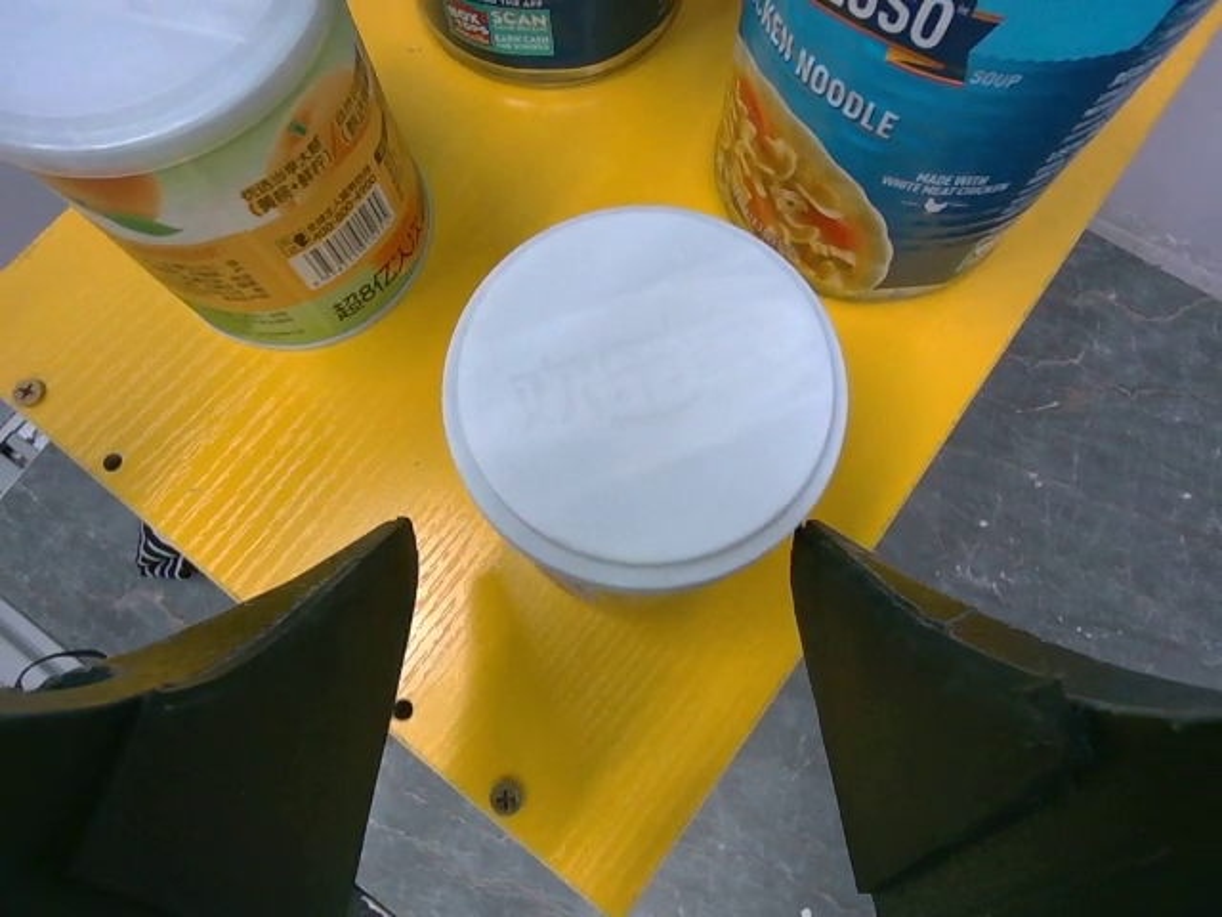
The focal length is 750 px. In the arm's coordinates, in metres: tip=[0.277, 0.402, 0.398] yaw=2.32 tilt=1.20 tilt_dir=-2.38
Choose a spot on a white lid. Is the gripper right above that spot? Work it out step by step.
White lid: pixel (646, 392)
Going straight down, the gripper lands at: (601, 545)
Offset right in the image ≈ 0.009 m
Offset up in the image ≈ 0.017 m
Image right, in the arm's axes = (cos(yaw), sin(yaw)) = (cos(2.32), sin(2.32)) = (-0.681, 0.732)
Image up, in the arm's axes = (-sin(yaw), cos(yaw)) = (-0.732, -0.681)
Move = offset right × image right + offset up × image up = 0.009 × (-0.681, 0.732) + 0.017 × (-0.732, -0.681) = (-0.019, -0.005) m
New position = tip + move = (0.277, 0.402) + (-0.019, -0.005) = (0.258, 0.397) m
Length of the move = √((-0.019)² + (-0.005)²) = 0.01965 m
Lined up (within 0.02 m)? 0.01965 < 0.02, so yes
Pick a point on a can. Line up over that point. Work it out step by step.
Can: pixel (222, 134)
Going straight down, the gripper lands at: (601, 545)
Offset right in the image ≈ -0.064 m
Offset up in the image ≈ 0.062 m
Image right, in the arm's axes = (cos(yaw), sin(yaw)) = (cos(2.32), sin(2.32)) = (-0.681, 0.732)
Image up, in the arm's axes = (-sin(yaw), cos(yaw)) = (-0.732, -0.681)
Move = offset right × image right + offset up × image up = -0.064 × (-0.681, 0.732) + 0.062 × (-0.732, -0.681) = (-0.002, -0.089) m
New position = tip + move = (0.277, 0.402) + (-0.002, -0.089) = (0.275, 0.313) m
Length of the move = √((-0.002)² + (-0.089)²) = 0.089 m
Lined up before moving (within 0.02 m)? 0.089 ≥ 0.02, so no
